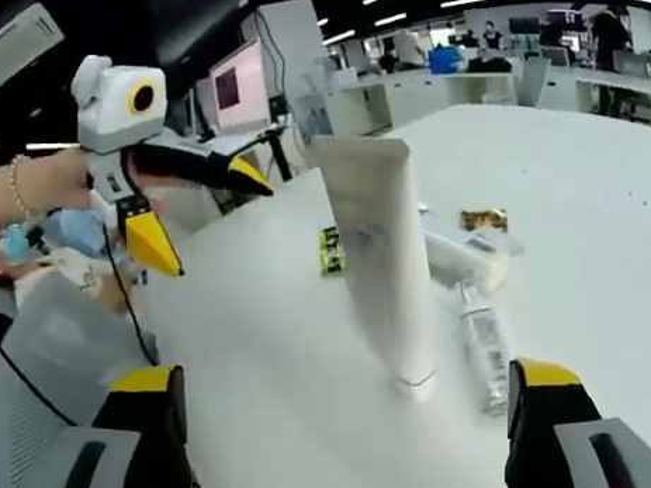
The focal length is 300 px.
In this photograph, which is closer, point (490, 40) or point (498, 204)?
point (498, 204)

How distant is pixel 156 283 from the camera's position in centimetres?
49.6

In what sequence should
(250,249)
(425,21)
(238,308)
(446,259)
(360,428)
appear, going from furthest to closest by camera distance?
(425,21) > (250,249) > (238,308) > (446,259) > (360,428)

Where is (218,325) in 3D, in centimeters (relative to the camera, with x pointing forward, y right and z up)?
(34.3, -13.3, -10.0)

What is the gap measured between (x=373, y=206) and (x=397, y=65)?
4739 millimetres

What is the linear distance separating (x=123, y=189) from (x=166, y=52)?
0.890m

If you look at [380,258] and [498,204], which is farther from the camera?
[498,204]

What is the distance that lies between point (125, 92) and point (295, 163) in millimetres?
2150

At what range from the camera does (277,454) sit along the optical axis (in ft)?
0.614

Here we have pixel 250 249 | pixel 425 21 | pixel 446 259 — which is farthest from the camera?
pixel 425 21

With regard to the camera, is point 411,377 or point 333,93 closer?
point 411,377

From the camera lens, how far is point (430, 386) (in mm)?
199

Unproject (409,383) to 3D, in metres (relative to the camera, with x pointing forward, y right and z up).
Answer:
(0.182, 0.056, -0.095)

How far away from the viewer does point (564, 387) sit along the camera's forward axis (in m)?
0.062

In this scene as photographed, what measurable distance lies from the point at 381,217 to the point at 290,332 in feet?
0.715

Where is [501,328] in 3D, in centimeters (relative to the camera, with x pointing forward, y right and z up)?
(18.9, 13.0, -6.4)

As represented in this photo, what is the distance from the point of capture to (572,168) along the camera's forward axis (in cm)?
38.1

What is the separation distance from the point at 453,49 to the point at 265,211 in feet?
8.385

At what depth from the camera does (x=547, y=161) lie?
42.9 centimetres

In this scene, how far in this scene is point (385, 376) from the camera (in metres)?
0.224

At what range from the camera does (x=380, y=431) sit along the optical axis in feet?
0.602

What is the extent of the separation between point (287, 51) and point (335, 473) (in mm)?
4981

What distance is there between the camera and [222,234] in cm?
58.5
